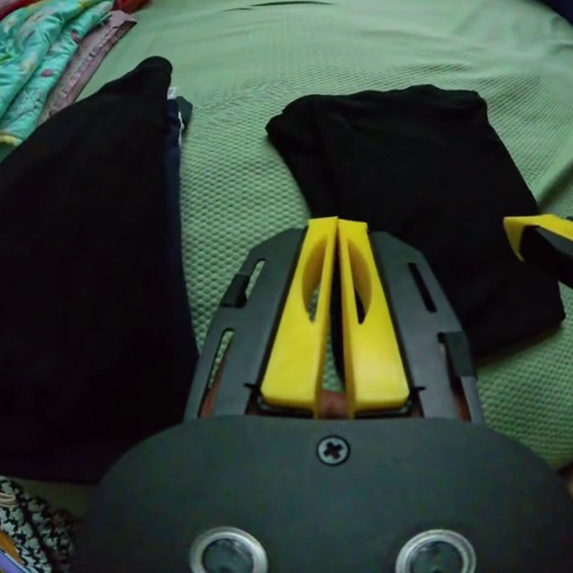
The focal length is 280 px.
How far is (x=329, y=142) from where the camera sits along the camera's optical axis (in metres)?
0.310

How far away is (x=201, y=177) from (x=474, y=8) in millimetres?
1130

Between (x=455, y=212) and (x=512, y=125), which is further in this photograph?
(x=512, y=125)

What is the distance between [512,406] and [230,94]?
1.952 feet

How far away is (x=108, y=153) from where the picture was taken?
0.262 meters

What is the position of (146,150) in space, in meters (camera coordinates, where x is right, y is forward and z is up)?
(-0.159, 0.269, 0.139)

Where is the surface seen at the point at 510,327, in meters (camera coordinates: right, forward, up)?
(0.250, 0.255, -0.057)

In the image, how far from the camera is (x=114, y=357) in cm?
23.3

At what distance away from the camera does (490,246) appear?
0.278m

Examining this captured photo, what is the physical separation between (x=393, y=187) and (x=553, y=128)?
0.429 meters

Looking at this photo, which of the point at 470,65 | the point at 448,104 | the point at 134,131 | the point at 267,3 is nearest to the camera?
the point at 134,131

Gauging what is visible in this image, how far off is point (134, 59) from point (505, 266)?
0.897 metres

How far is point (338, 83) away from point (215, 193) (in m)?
0.281

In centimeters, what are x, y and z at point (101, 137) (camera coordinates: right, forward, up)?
(-22.7, 26.7, 16.0)

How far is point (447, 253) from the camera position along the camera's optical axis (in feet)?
0.934

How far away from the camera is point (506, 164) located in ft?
0.936

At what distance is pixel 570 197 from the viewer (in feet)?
0.922

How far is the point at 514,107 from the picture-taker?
0.345 meters

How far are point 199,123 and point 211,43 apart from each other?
1.040ft

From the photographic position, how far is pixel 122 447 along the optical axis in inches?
9.10

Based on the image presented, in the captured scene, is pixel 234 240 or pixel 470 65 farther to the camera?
pixel 470 65

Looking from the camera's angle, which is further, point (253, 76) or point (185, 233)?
point (253, 76)

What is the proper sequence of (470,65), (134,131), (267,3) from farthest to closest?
(267,3) > (470,65) > (134,131)
